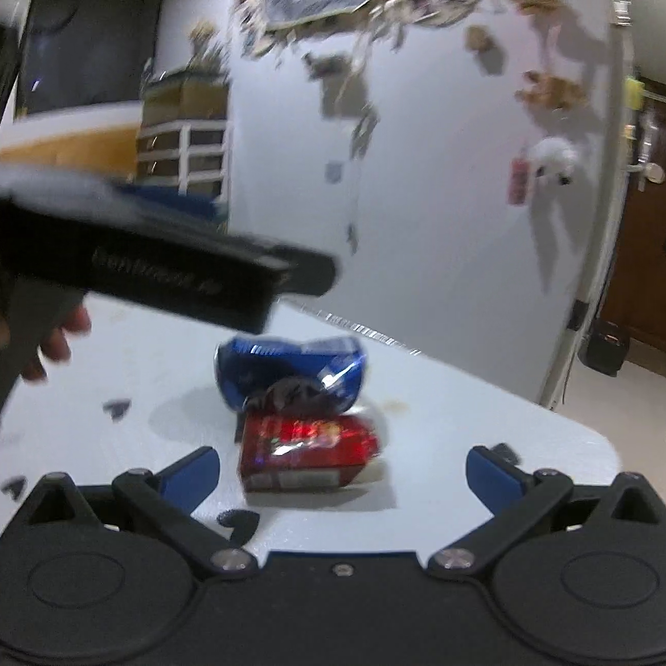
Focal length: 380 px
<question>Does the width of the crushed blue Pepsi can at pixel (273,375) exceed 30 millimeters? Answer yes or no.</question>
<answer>yes</answer>
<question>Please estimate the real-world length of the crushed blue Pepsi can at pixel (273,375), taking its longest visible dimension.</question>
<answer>around 102 millimeters</answer>
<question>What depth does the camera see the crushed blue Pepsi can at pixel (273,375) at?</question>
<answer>around 252 millimeters</answer>
